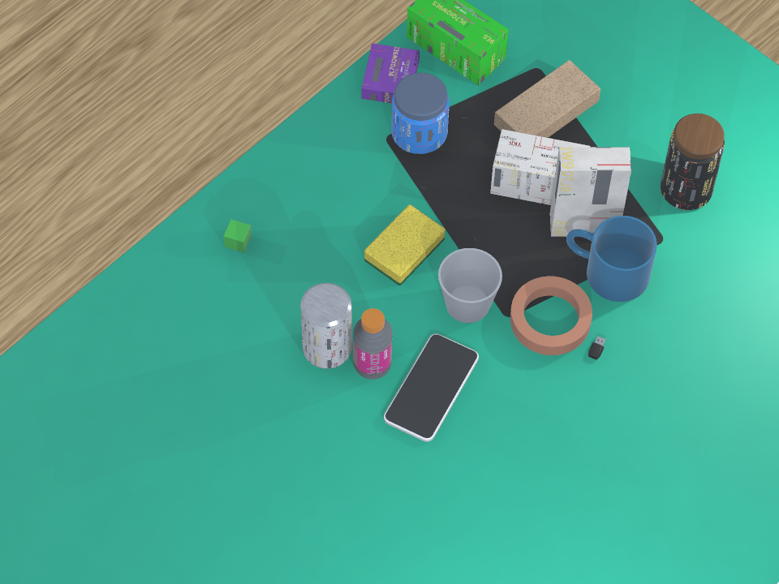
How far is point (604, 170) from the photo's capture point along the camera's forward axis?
2.95m

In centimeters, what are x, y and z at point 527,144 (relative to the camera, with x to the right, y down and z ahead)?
(19.0, -20.3, 308.2)

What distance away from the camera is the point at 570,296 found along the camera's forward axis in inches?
119.13

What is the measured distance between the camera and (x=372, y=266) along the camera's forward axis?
3.06 meters

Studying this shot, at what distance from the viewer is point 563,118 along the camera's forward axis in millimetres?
3164

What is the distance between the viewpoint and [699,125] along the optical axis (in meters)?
3.02

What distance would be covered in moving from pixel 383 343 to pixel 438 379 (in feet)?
0.36

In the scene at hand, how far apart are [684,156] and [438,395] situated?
18.30 inches

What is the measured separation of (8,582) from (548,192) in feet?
2.97

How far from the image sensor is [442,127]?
10.244 feet

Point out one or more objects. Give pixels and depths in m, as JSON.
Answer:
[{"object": "box", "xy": [588, 187], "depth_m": 2.986}]

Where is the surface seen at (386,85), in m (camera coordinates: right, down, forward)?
(-0.004, -0.295, 3.186)

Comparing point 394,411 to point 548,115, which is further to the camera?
point 548,115

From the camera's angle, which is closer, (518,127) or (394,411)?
(394,411)

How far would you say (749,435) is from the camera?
9.655ft

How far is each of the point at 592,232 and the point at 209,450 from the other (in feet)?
2.01

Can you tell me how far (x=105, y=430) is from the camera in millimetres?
2936
